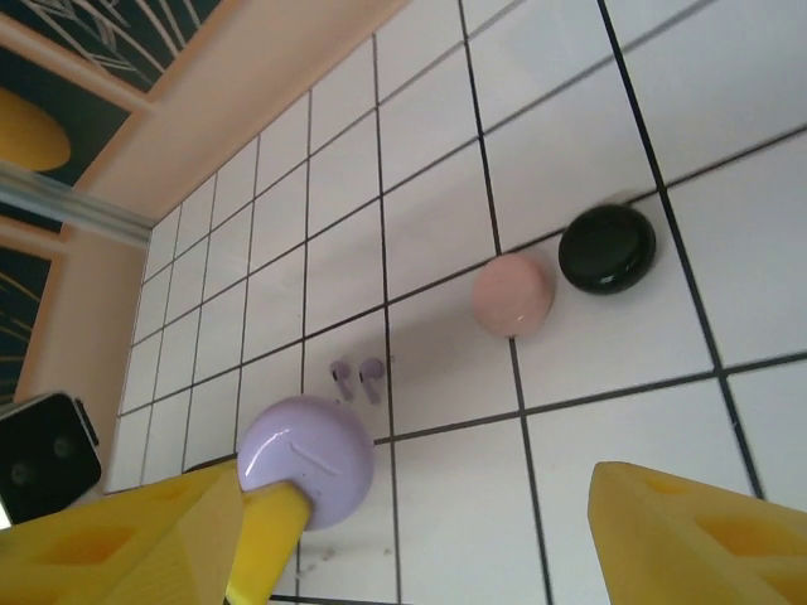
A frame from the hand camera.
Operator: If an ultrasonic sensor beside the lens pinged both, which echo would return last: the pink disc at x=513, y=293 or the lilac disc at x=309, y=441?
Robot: the pink disc
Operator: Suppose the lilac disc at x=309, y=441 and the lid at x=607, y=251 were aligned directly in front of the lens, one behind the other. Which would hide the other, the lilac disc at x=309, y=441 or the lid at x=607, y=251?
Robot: the lilac disc
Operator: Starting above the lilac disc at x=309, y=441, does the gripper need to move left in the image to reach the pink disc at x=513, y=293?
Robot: no
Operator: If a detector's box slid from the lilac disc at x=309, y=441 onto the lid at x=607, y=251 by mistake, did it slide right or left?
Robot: right
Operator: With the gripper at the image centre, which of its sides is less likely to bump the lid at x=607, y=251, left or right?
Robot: left
